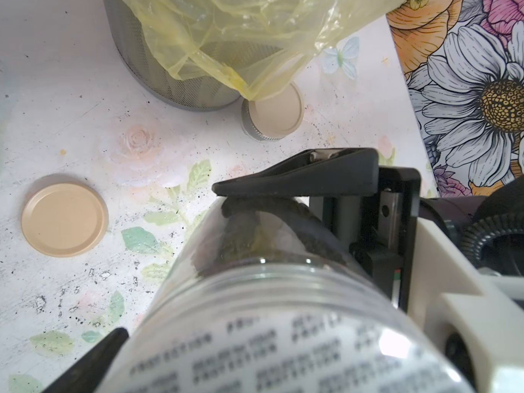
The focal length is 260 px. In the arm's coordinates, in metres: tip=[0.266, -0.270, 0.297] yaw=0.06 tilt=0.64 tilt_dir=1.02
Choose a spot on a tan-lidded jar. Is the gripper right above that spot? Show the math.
Tan-lidded jar: pixel (275, 113)
Spot straight below the gripper: (177, 247)
Error right in the picture ≈ 0.118 m
Error up in the picture ≈ 0.168 m
Picture right, in the arm's axes = (cos(yaw), sin(yaw)) = (cos(0.06), sin(0.06)) = (0.998, 0.060)
Picture up, in the arm's axes = (-sin(yaw), cos(yaw)) = (-0.060, 0.998)
Move = error right × picture right + error up × picture up = 0.118 × (0.998, 0.060) + 0.168 × (-0.060, 0.998) = (0.108, 0.175) m
New position = tip + move = (0.266, -0.270) + (0.108, 0.175) = (0.374, -0.095) m
Length of the move = √(0.108² + 0.175²) = 0.206 m
Lined up (within 0.02 m)? 0.206 ≥ 0.02, so no
